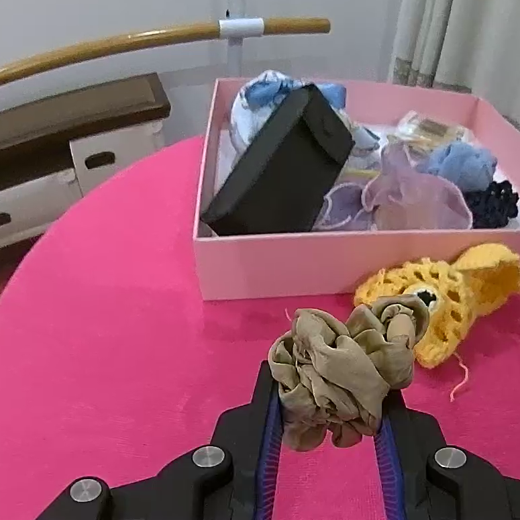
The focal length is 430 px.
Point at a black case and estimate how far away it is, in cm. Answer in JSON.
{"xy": [276, 188], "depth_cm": 27.5}
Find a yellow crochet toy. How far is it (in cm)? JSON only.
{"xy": [458, 291], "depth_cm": 24.4}
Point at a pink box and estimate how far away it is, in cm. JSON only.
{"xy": [287, 264], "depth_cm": 26.3}
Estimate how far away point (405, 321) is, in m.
0.122
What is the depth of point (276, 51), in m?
1.548
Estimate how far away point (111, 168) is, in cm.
117.7
